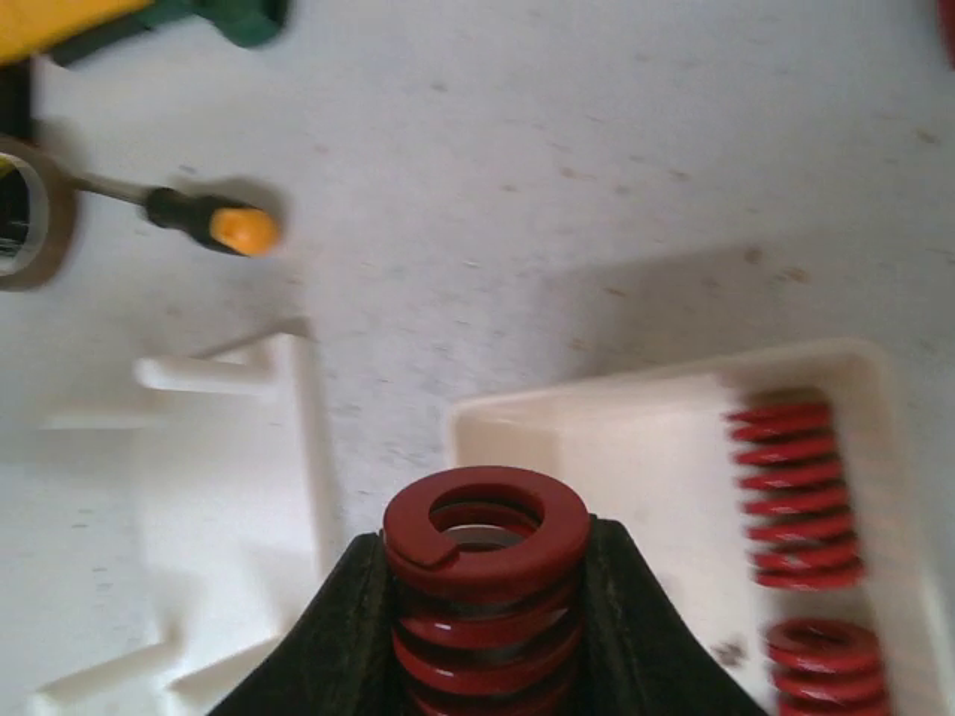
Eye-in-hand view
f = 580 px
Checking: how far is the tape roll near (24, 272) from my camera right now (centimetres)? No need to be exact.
36
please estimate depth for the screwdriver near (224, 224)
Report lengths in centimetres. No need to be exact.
27
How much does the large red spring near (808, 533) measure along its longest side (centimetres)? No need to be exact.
5
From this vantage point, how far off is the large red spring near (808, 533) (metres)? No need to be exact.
0.15
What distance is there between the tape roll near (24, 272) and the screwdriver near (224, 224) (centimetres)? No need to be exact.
19
